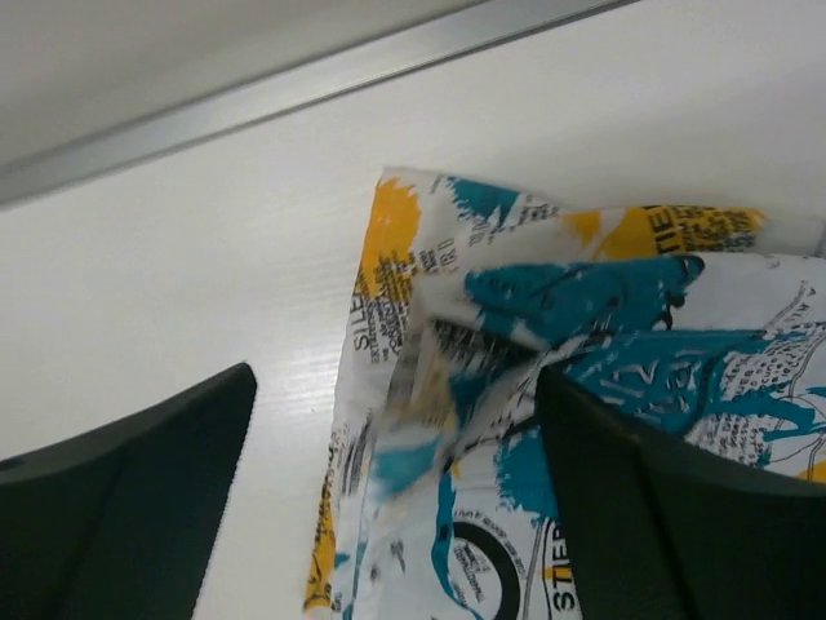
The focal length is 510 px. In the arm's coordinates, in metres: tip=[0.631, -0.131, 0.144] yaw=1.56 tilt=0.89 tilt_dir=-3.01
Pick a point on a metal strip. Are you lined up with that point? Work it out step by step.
Metal strip: pixel (494, 22)
Where the gripper would land if lowered straight down: (444, 344)
Offset right in the picture ≈ 0.027 m
Offset up in the picture ≈ 0.168 m
Picture right, in the arm's axes = (cos(yaw), sin(yaw)) = (cos(1.56), sin(1.56)) = (0.011, 1.000)
Picture up, in the arm's axes = (-sin(yaw), cos(yaw)) = (-1.000, 0.011)
Move = offset right × picture right + offset up × picture up = 0.027 × (0.011, 1.000) + 0.168 × (-1.000, 0.011) = (-0.168, 0.029) m
New position = tip + move = (0.631, -0.131) + (-0.168, 0.029) = (0.463, -0.102) m
Length of the move = √((-0.168)² + 0.029²) = 0.170 m
Lined up (within 0.02 m)? 0.170 ≥ 0.02, so no
